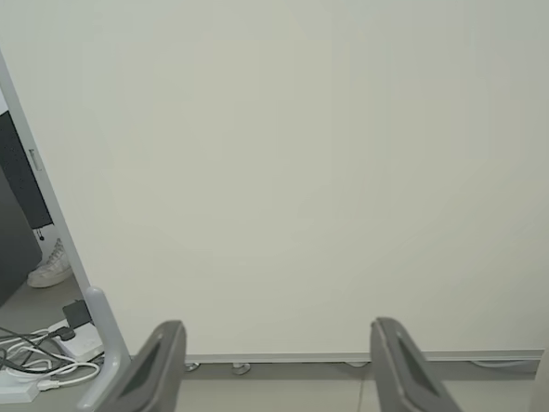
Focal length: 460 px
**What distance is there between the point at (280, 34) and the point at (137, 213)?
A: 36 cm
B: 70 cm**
A

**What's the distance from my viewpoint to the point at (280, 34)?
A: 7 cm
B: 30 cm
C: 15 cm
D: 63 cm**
D

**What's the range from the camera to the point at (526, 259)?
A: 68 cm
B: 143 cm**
A

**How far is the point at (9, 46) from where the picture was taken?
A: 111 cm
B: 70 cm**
B

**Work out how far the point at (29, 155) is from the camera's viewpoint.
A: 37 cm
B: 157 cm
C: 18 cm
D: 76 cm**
D

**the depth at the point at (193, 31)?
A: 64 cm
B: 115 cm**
A

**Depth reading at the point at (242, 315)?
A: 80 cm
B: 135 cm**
A

